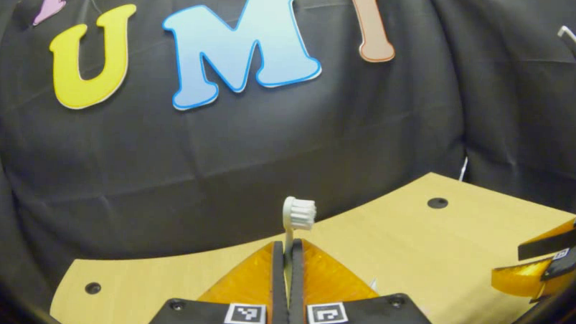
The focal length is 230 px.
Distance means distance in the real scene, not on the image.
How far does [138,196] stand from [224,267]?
32.8 cm

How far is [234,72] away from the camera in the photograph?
0.571 meters

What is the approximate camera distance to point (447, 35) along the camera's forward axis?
67.9cm

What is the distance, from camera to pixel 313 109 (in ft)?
2.150

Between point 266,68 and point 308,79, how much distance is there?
129mm

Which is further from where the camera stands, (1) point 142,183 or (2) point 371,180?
(2) point 371,180

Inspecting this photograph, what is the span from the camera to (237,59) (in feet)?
1.853

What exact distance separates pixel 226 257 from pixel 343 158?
47.9 centimetres

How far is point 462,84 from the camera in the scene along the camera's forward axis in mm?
737

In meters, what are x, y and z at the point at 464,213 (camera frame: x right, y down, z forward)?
(0.450, 0.167, 0.448)

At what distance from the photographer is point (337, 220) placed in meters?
0.592

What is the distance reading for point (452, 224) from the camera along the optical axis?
1.420 ft

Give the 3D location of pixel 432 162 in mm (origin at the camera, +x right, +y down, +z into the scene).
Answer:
(631, 18, 866)

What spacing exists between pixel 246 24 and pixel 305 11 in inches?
8.13

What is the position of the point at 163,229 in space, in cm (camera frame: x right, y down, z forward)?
(-36.5, 23.5, 58.2)

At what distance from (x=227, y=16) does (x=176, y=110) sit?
34.9cm

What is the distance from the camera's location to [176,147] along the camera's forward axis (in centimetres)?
56.0

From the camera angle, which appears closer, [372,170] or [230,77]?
[230,77]

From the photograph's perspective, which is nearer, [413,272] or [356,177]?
[413,272]

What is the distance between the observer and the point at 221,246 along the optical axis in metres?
0.643

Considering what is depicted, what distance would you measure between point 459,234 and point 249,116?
63.6 centimetres

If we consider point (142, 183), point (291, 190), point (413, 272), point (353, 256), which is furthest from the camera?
point (291, 190)

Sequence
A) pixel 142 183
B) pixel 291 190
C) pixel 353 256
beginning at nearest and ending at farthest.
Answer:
1. pixel 353 256
2. pixel 142 183
3. pixel 291 190
